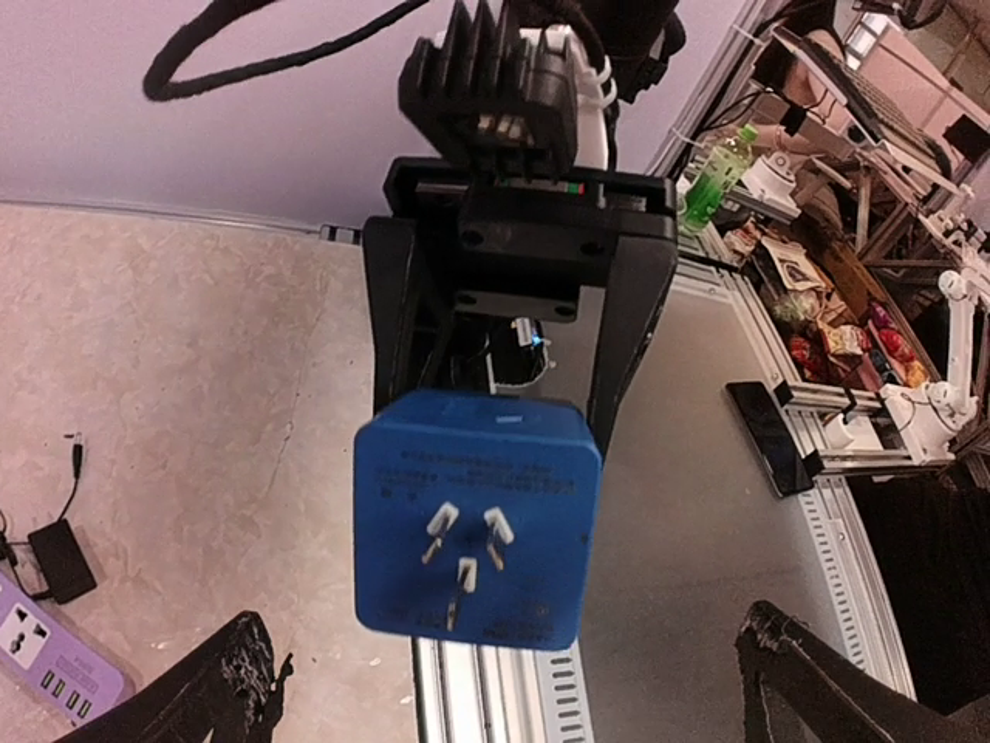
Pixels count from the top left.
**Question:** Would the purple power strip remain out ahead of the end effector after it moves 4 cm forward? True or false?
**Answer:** True.

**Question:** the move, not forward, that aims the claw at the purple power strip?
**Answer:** 25.5 cm left, 18.5 cm down.

